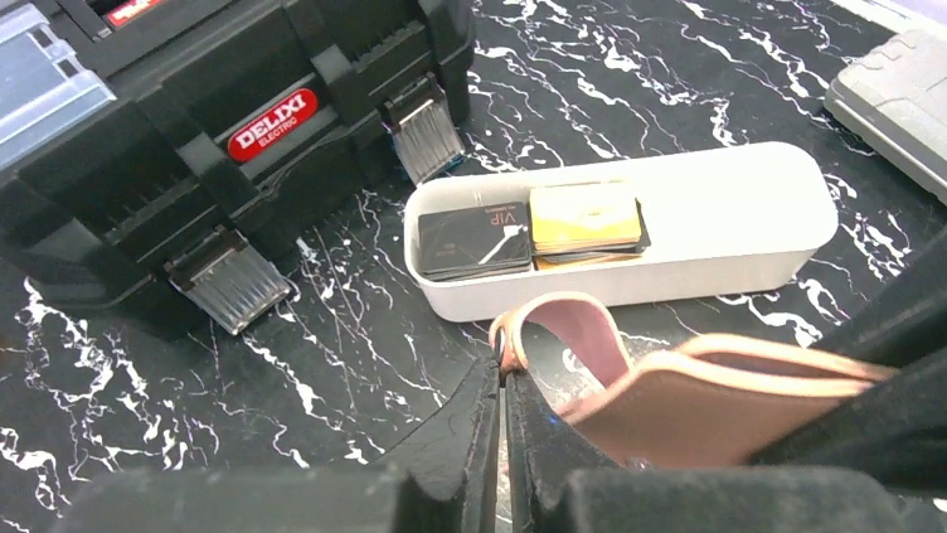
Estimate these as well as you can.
Q: If this photo were printed and then turned round through a half circle, which side would the white tray located at (739,211) be on, left or right?
A: left
Q: If a slot were cut just big enough for the white tray located at (739,211) to pass through lying flat, could the black VIP card located at (472,238) also pass through it?
A: yes
Q: Would the black VIP card located at (472,238) slide through a gap that the white tray located at (739,211) only barely fits through?
A: yes
Q: Which way, right or left, should you tell someone standing behind the camera and facing the same way to turn so the white tray located at (739,211) is straight ahead?
A: right
